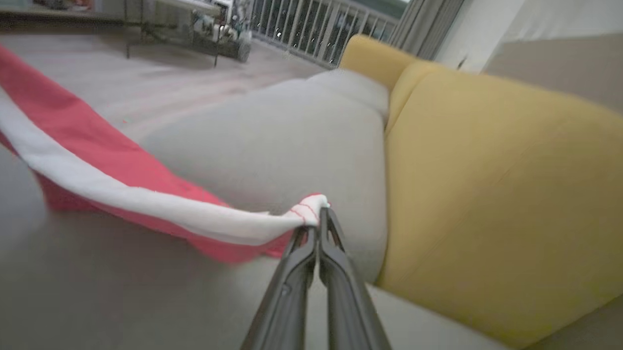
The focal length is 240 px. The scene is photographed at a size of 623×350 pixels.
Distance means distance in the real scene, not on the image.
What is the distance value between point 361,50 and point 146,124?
2.08m

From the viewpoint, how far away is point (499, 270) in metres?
0.36

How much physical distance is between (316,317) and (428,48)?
3.61m

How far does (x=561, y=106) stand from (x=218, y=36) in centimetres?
285.5

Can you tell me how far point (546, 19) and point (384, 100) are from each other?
91.4 cm

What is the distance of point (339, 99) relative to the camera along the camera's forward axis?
1.13 m

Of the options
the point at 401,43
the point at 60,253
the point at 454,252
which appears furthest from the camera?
the point at 401,43

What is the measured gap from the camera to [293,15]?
11.739 ft

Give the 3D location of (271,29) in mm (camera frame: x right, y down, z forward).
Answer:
(-582, -2132, 3733)

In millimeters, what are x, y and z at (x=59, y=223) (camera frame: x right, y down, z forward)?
(-245, 47, 228)

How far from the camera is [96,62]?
1.53 meters

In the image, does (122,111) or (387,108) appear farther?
(387,108)

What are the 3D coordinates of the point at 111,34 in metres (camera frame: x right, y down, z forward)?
(-1.689, -1.188, 2.103)

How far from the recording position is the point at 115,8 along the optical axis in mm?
2026

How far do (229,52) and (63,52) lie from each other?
1453 mm

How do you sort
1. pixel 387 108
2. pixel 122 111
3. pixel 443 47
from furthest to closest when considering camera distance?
pixel 443 47, pixel 387 108, pixel 122 111

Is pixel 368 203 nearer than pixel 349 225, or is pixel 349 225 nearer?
pixel 349 225

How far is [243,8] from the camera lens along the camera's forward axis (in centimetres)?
262.7

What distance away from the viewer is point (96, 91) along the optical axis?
1235mm

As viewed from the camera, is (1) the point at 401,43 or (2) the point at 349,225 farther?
(1) the point at 401,43

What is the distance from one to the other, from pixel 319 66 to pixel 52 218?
389.0 cm

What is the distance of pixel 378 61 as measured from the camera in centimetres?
244.9

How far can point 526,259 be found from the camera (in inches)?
13.47
